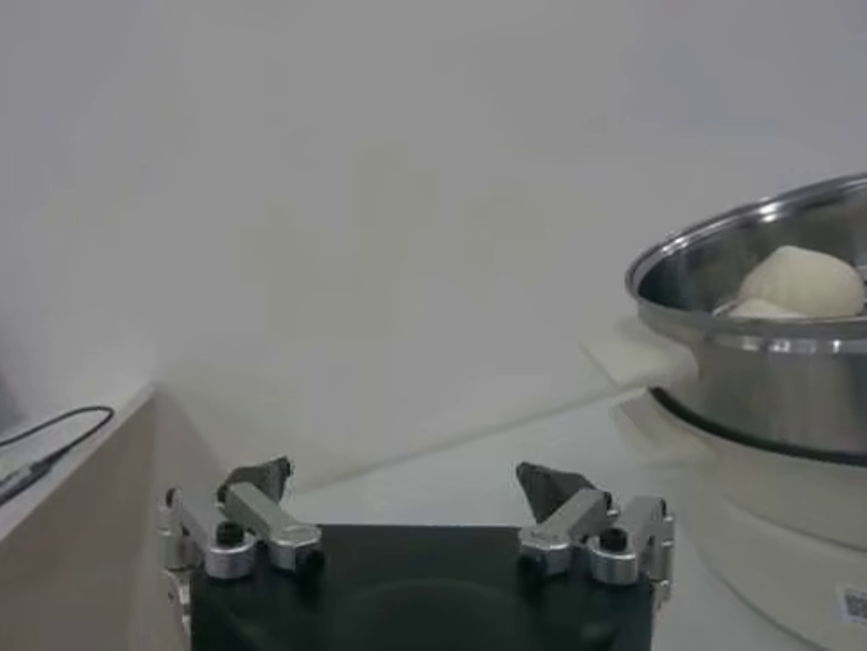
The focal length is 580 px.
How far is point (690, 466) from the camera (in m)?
0.354
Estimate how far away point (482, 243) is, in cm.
67.3
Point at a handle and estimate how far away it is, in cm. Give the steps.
Pixel: (641, 359)
Edge pixels: (605, 377), (671, 339)
Span in pixels = √((671 − 605)² + (377 − 339)²) = 76 px
Real span ≈ 4.5 cm
Distance = focal length × real span ÷ span in pixels = 580 × 4.5 ÷ 76 = 34.3 cm
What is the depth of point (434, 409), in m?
0.724
